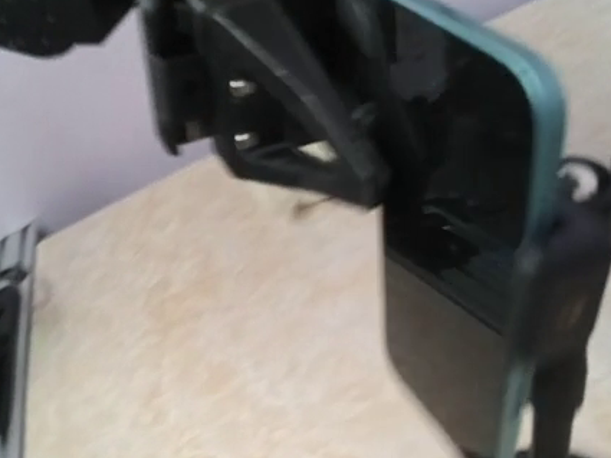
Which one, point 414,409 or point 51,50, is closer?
point 51,50

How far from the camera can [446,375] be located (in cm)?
22.2

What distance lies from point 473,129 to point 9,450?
499 millimetres

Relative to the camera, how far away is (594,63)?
0.645m

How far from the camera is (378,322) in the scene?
0.503m

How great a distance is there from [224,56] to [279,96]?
2.7 cm

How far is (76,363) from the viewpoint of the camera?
1.933 ft

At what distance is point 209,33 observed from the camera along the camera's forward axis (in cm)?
23.5

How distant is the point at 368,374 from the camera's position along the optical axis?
18.56 inches

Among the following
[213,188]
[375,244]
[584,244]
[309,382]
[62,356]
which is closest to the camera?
[584,244]

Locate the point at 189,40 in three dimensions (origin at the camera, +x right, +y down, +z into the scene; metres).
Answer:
(-0.040, -0.065, 0.247)

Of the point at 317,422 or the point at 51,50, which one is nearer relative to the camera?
the point at 51,50

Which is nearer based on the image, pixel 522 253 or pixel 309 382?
pixel 522 253

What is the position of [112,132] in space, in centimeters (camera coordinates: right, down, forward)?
(-21.1, -10.6, 78.7)

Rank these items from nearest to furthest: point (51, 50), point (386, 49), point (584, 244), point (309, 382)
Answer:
point (584, 244)
point (386, 49)
point (51, 50)
point (309, 382)

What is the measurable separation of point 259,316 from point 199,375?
6.4cm

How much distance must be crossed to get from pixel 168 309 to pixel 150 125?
272mm

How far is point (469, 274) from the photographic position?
0.188 meters

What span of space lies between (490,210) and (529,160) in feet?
0.078

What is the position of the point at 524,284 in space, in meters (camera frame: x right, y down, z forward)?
(0.050, 0.013, 0.163)

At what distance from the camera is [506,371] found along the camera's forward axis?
186 mm

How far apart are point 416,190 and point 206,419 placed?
33.6cm

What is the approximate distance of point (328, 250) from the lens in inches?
22.94
